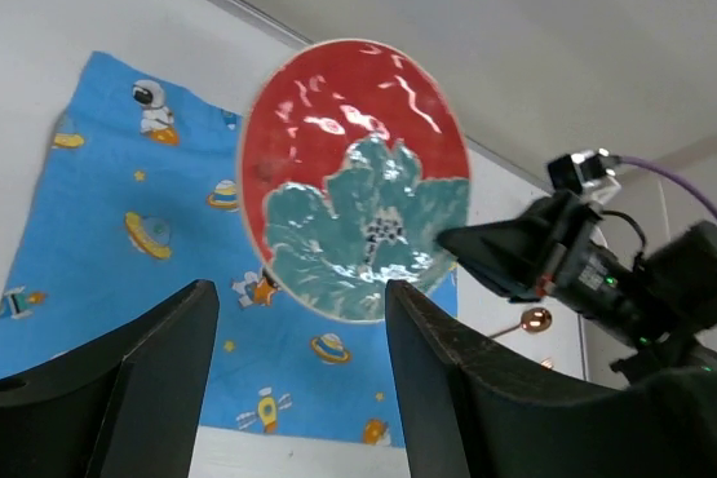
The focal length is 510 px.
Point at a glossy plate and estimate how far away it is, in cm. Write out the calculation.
Location: (353, 164)
Edge pixels: (353, 40), (353, 321)
Span in pixels = 321 - 40 = 281 px
Real span ≈ 21.1 cm
Depth = focal length * real span / span in pixels = 510 * 21.1 / 281 = 38.3 cm
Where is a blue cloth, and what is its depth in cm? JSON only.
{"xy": [135, 218], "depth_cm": 50.0}
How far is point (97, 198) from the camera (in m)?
0.49
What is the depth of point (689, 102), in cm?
76.6
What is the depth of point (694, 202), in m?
0.86
